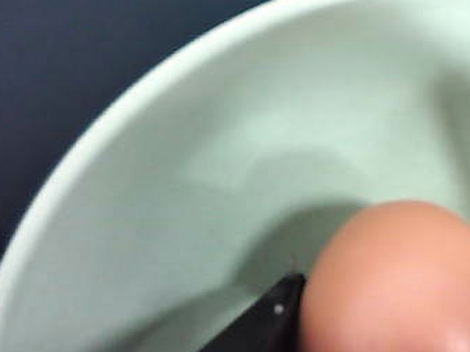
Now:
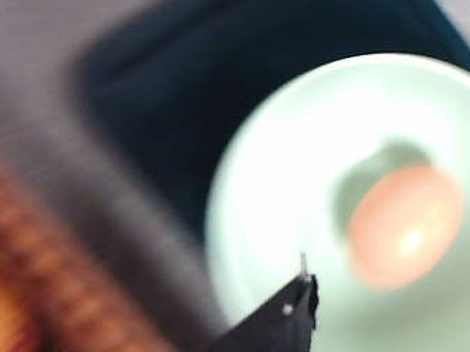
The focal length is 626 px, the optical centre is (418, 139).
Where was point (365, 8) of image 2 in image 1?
out of view
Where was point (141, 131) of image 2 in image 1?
out of view
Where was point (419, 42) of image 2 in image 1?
out of view
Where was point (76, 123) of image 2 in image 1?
out of view
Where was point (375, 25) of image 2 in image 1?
out of view
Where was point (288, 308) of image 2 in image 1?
on the gripper
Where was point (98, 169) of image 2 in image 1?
out of view
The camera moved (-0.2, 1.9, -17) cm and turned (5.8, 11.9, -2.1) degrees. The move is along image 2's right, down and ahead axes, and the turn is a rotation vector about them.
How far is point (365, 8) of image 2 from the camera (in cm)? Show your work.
Match in image 1: out of view, so can't triangulate
Estimated depth ~ 31.2 cm
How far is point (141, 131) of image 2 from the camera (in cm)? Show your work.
Match in image 1: out of view, so can't triangulate
Estimated depth ~ 28.2 cm
